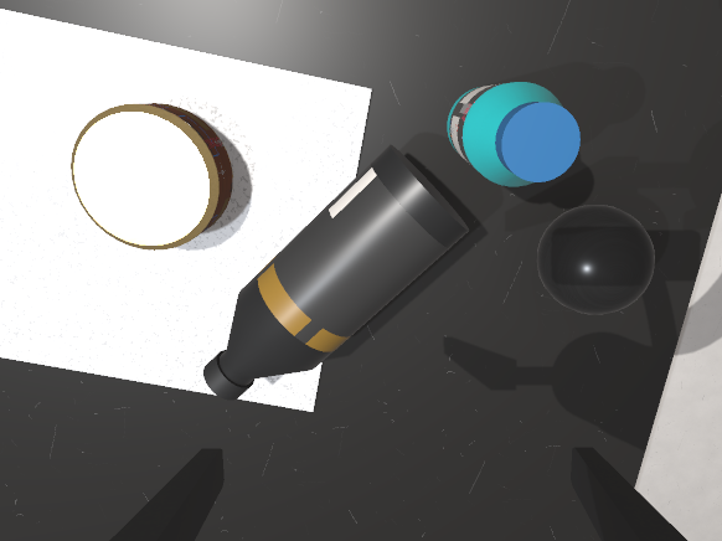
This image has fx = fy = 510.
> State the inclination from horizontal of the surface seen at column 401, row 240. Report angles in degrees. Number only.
8
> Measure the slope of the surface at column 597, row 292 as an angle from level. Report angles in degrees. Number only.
22
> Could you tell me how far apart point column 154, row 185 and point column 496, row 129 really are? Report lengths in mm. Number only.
199
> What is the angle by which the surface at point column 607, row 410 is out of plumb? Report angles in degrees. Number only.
90
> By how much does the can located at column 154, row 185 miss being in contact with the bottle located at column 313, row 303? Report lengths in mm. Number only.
41
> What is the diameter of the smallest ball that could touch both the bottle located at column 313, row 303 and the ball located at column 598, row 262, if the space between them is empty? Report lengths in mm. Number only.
46
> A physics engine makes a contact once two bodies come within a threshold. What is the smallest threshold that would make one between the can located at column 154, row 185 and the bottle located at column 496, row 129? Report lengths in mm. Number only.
137
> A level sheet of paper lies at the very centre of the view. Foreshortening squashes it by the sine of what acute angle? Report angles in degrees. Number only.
71
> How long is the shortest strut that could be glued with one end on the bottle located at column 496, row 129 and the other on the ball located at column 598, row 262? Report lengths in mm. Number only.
44
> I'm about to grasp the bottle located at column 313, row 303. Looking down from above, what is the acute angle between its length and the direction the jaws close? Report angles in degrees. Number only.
43
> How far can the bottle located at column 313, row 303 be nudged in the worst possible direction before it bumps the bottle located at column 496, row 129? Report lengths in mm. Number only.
25
